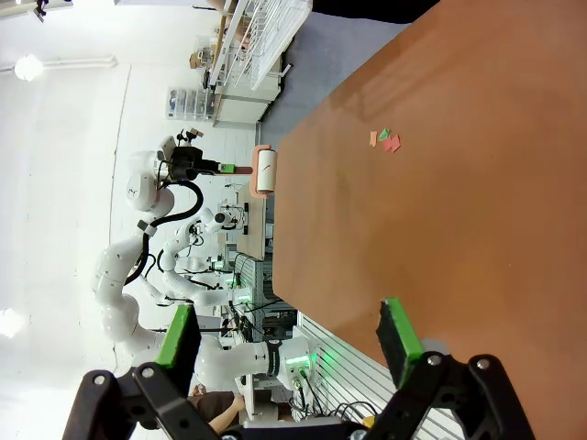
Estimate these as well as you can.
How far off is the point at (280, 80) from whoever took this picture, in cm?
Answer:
371.2
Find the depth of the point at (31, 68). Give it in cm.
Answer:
279.2
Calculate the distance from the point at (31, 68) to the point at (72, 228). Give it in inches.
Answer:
83.7
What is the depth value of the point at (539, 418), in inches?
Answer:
9.6
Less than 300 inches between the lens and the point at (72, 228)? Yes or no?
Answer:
yes
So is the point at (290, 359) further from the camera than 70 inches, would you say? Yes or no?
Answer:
no
